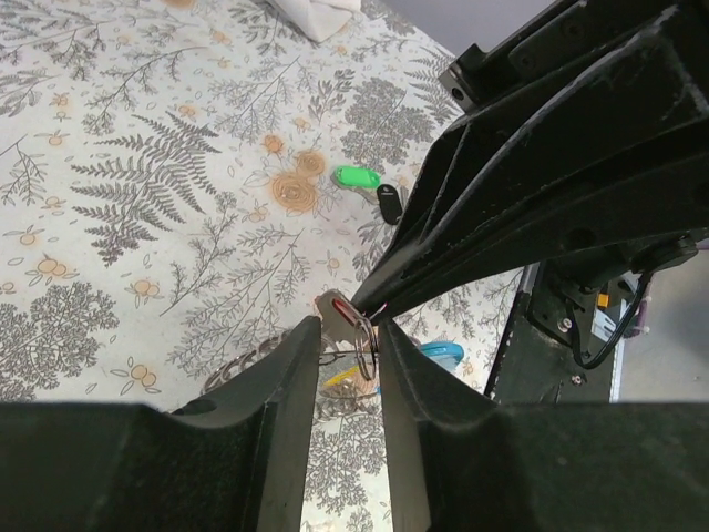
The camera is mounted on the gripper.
Question: What's the remaining forward stroke to the green key in m? Return JSON.
Answer: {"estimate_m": 0.254}

